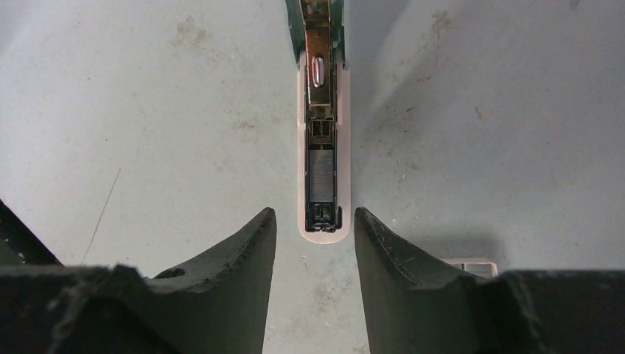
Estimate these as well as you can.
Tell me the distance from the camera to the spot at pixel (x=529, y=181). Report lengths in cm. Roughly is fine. roughly 17 centimeters
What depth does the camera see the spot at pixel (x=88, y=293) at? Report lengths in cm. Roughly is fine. roughly 3 centimeters
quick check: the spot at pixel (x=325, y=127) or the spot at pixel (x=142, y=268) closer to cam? the spot at pixel (x=325, y=127)
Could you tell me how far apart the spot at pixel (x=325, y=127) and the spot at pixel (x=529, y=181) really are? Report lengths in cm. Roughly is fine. roughly 12 centimeters
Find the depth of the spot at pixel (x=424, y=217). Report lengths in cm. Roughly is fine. roughly 18 centimeters
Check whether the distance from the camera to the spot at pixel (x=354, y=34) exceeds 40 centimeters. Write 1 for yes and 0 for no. 0
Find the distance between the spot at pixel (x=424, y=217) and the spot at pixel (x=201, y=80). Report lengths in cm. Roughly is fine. roughly 16 centimeters
